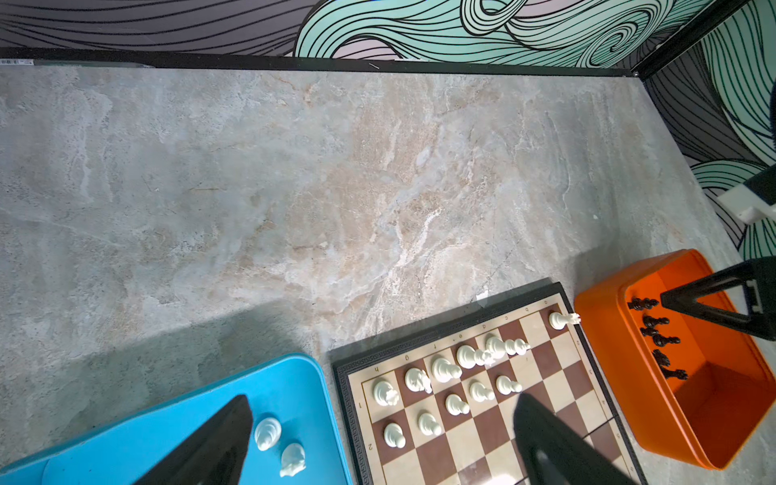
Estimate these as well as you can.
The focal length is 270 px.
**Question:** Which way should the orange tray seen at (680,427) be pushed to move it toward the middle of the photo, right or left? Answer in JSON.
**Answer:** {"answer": "left"}

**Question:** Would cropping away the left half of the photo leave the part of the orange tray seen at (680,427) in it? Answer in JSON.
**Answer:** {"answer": "yes"}

